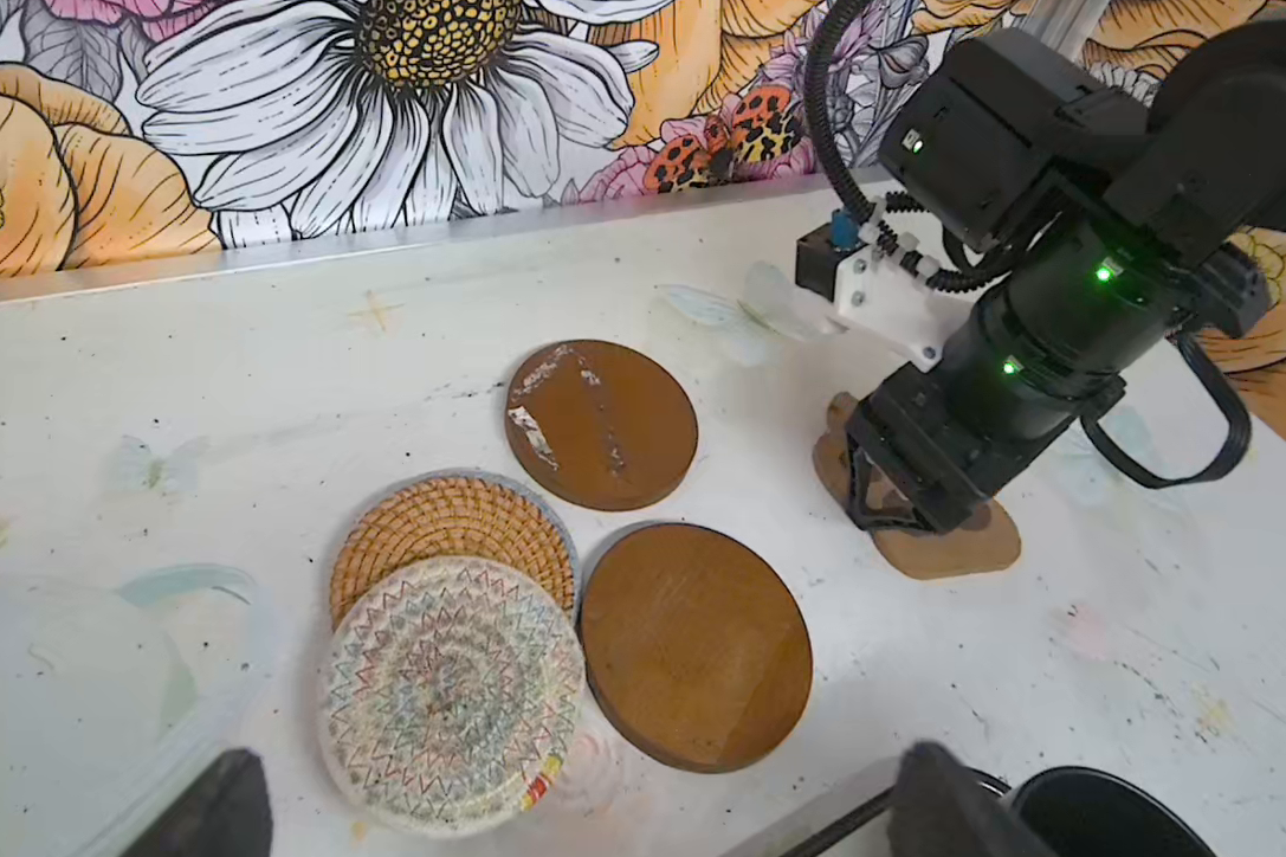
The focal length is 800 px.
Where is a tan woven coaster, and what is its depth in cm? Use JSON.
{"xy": [450, 532], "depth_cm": 37.9}
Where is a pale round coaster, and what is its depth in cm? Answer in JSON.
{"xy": [450, 690], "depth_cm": 32.5}
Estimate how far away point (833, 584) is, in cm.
41.5
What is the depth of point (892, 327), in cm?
39.5
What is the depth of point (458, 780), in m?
0.30
